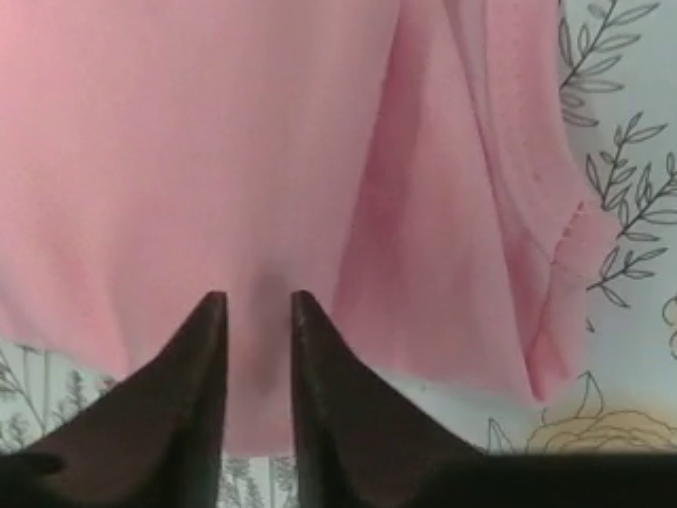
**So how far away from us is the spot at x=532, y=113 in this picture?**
About 7 inches.

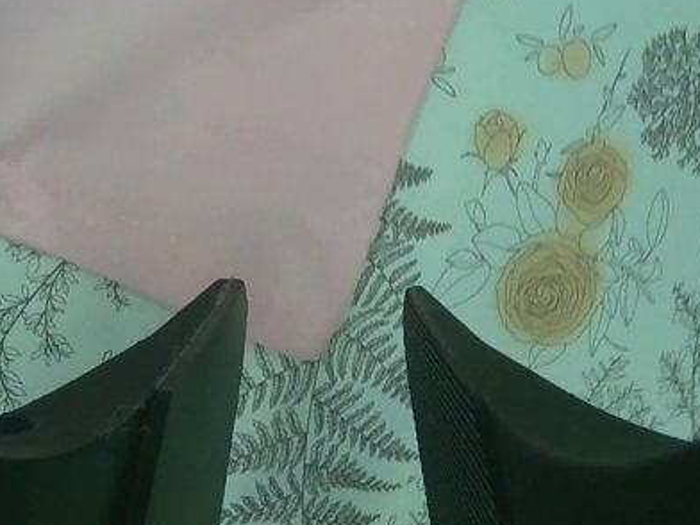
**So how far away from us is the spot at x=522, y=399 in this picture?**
About 3 inches.

